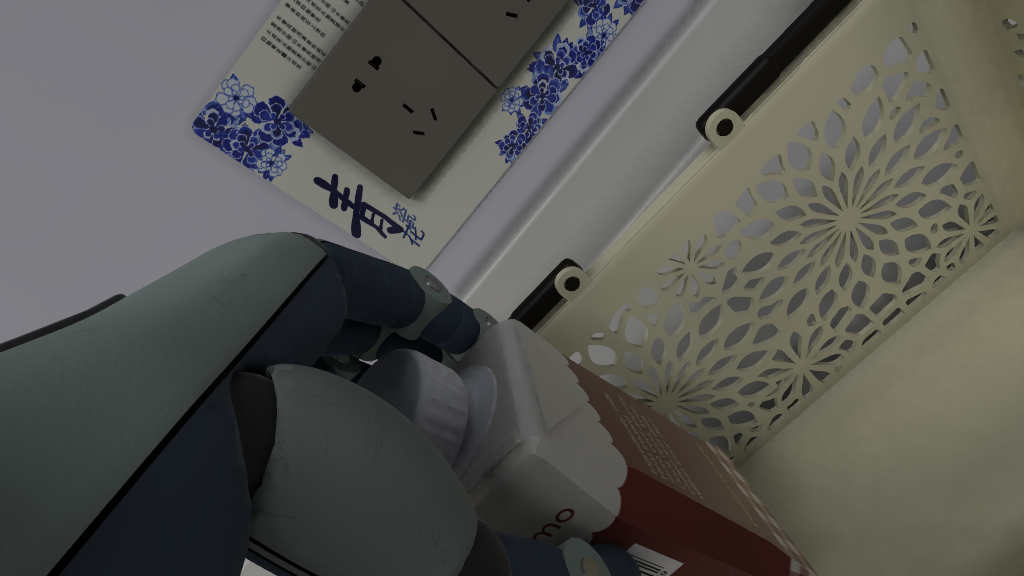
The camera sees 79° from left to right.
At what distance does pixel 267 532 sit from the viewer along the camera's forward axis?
0.074 metres

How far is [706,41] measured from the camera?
0.406 m

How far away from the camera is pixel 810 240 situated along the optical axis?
0.241m

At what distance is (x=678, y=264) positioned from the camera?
0.232m

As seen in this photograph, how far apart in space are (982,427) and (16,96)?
45.1cm

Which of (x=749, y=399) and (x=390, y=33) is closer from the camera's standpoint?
(x=749, y=399)

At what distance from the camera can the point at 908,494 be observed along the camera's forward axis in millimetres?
240

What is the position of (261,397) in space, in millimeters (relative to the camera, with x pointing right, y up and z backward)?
(-31, -14, -77)

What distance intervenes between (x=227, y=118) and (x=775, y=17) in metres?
0.351

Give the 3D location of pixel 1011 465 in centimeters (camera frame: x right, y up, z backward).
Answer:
(17.8, -6.3, -22.3)

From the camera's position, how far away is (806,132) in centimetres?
37.4

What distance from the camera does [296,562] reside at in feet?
0.250

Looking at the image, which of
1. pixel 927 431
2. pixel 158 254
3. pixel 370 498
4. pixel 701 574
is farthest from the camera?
pixel 158 254

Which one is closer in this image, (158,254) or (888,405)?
(888,405)

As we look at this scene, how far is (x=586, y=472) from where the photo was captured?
0.118 metres

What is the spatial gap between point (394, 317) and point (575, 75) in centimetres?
30.2

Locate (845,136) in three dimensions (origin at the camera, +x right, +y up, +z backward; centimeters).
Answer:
(11.9, 5.4, -22.2)

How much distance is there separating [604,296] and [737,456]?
11.8cm

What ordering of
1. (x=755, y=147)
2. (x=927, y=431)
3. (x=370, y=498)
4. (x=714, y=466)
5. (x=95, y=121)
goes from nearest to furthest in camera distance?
(x=370, y=498) → (x=714, y=466) → (x=755, y=147) → (x=927, y=431) → (x=95, y=121)

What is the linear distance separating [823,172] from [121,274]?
0.403 m

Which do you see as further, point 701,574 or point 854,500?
point 854,500

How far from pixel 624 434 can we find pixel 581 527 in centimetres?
2.8

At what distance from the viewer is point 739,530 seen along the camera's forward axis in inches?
6.04
